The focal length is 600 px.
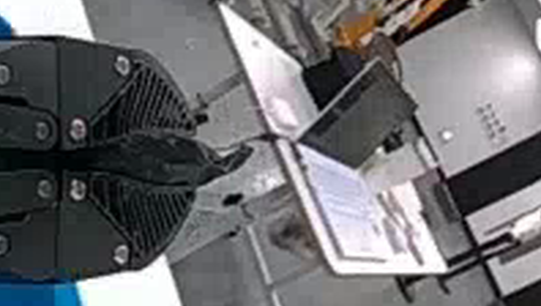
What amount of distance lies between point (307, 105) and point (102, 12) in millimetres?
1286

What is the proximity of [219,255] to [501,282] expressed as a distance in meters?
7.653

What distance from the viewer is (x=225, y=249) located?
7.614 ft

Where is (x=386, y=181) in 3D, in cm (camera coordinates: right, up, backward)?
(31.1, -7.6, -155.0)

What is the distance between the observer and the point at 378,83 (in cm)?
116.5

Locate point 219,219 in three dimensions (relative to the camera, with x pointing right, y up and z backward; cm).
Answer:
(-9.4, -13.4, -122.8)

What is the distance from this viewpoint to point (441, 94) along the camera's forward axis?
863.3 centimetres

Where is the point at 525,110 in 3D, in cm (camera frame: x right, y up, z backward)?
(377.5, 63.2, -827.5)

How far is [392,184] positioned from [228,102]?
168.7 cm

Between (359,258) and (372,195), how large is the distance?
1.399ft

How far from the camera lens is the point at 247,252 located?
8.052 feet

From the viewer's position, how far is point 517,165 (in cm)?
840.5

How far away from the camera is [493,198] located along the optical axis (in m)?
8.554

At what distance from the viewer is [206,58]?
3.097 meters

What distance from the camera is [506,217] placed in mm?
8545

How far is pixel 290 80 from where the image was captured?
4.650 ft
